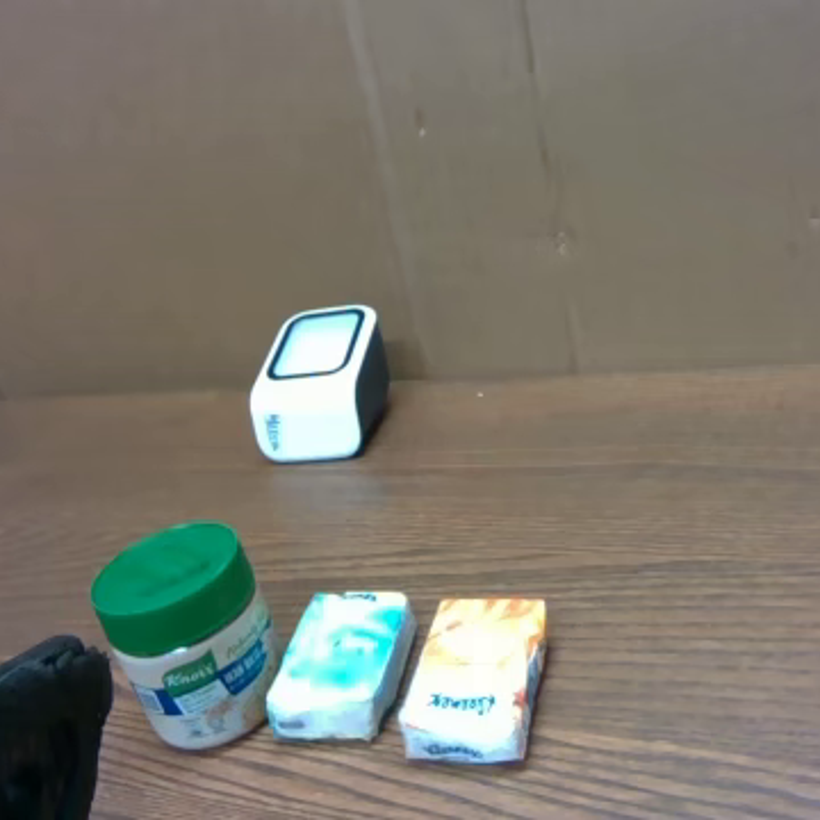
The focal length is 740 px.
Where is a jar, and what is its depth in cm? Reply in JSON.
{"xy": [181, 607], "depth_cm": 30.6}
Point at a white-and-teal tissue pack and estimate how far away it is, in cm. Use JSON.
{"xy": [333, 693], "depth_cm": 32.3}
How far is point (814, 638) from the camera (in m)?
0.33
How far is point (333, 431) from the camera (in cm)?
57.4
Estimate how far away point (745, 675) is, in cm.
32.3
